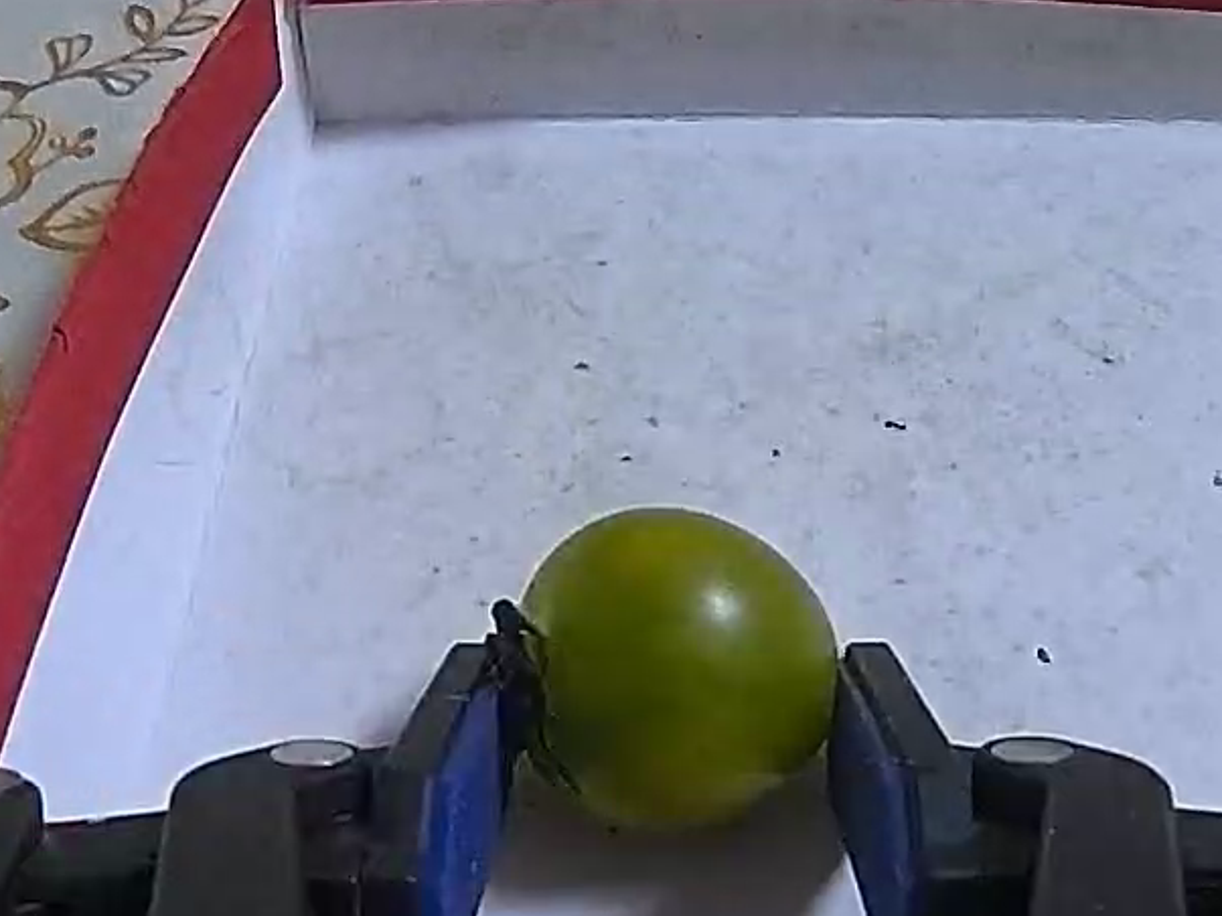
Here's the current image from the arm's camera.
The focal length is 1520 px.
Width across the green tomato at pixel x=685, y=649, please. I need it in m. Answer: Approx. 0.029 meters
